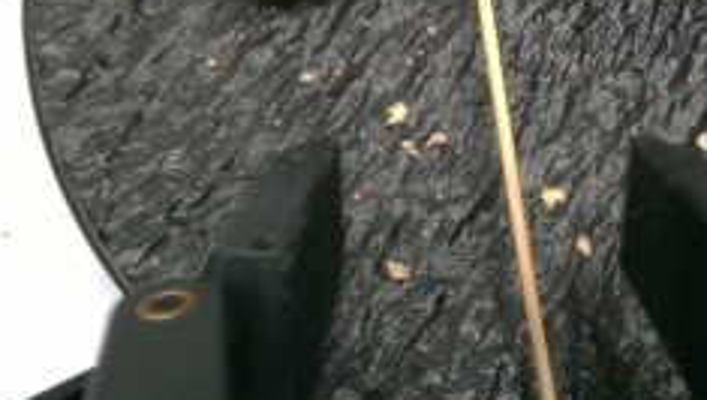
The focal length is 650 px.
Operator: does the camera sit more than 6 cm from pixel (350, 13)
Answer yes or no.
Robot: Yes
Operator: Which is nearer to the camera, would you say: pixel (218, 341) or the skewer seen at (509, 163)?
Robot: Pixel (218, 341)
